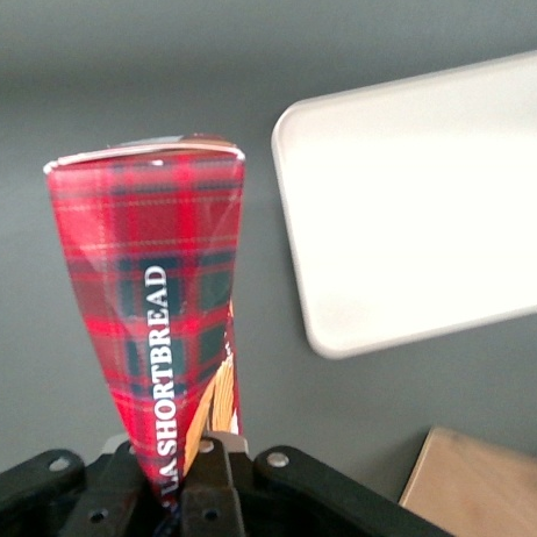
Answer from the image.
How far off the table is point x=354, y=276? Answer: 0.0 centimeters.
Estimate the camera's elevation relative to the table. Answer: 46.3 centimeters.
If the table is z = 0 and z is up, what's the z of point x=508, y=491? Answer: 7.2 centimeters.
